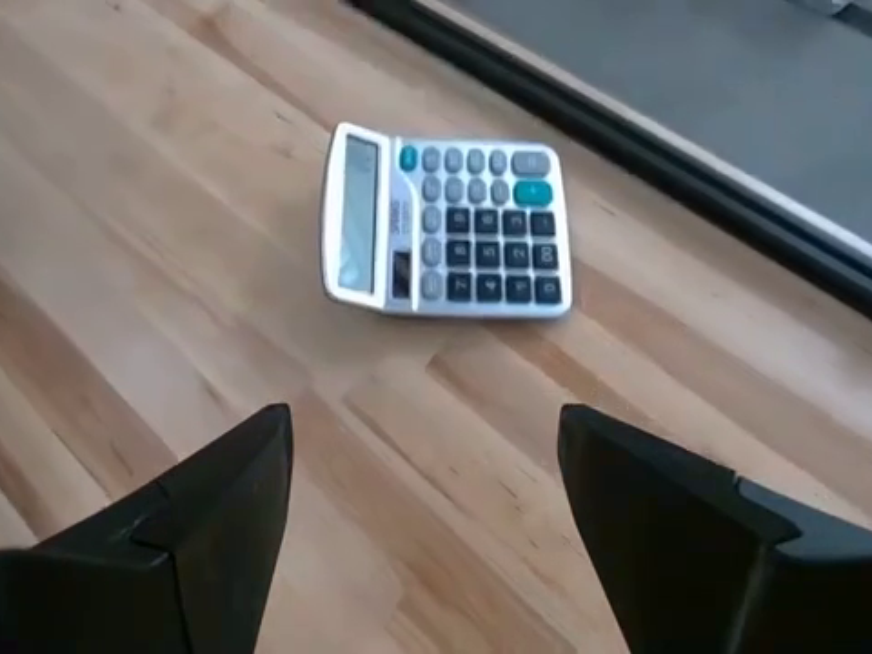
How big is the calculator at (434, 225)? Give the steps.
Real size: about 14.6 cm
Endpoints: (322, 214), (566, 238)
Size in pixels = sqrt((566 - 322)^2 + (238 - 214)^2) = 245 px
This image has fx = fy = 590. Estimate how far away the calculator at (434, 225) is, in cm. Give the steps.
Distance from the camera = focal length * real size / size in pixels = 590 * 14.6 / 245 = 35.2 cm
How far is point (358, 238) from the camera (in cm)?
34.1
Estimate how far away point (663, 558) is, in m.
0.074
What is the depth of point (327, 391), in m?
0.350
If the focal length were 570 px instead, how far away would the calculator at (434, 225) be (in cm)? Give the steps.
Distance from the camera = focal length * real size / size in pixels = 570 * 14.6 / 245 = 34.0 cm
